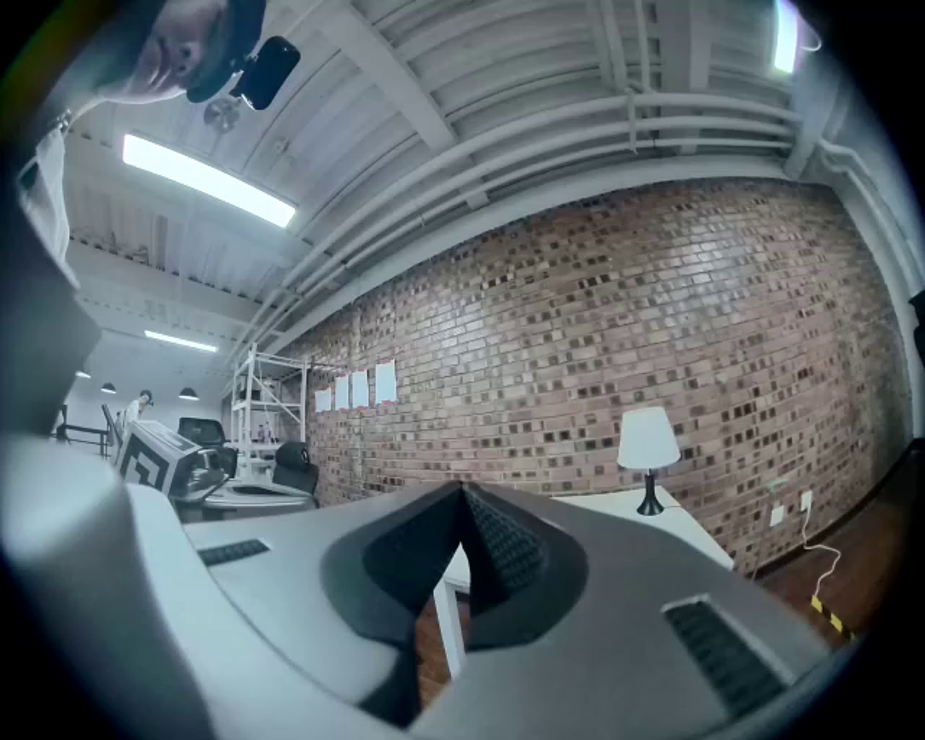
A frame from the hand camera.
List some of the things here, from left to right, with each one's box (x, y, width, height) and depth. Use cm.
1. black office chair: [272, 442, 47, 54], 101.5 cm
2. white paper sheet: [315, 387, 17, 26], 183.0 cm
3. white paper sheet: [334, 376, 16, 34], 168.4 cm
4. white paper sheet: [351, 370, 19, 39], 161.1 cm
5. white paper sheet: [374, 360, 23, 45], 148.0 cm
6. white table lamp: [617, 406, 64, 110], 51.7 cm

